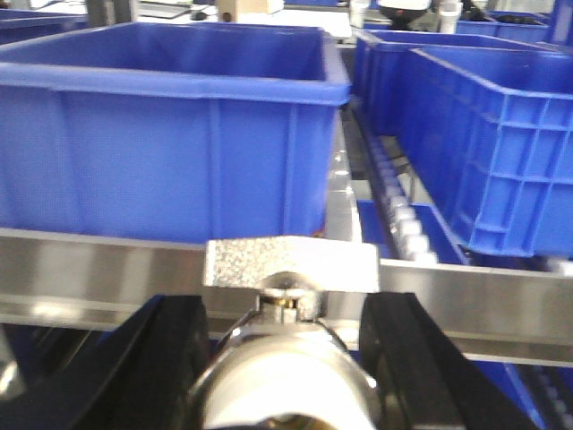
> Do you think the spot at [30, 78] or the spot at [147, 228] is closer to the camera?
the spot at [30, 78]
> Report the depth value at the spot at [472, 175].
44.2 cm
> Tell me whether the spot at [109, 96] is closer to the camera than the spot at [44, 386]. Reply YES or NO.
NO
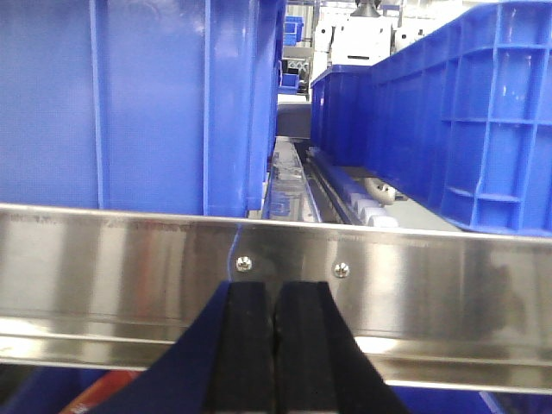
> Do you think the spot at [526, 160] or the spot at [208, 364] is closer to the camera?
the spot at [208, 364]
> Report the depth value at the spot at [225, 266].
24.7 cm
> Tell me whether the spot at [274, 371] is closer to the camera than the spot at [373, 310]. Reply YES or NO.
YES
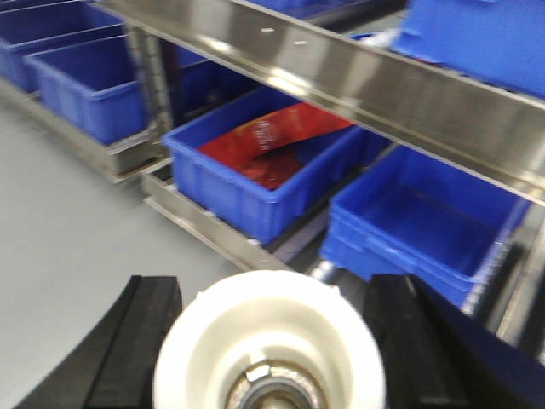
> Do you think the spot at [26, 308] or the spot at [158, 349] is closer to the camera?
the spot at [158, 349]
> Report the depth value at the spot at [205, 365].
9.3 cm
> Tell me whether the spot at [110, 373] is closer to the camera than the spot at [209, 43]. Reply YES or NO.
YES
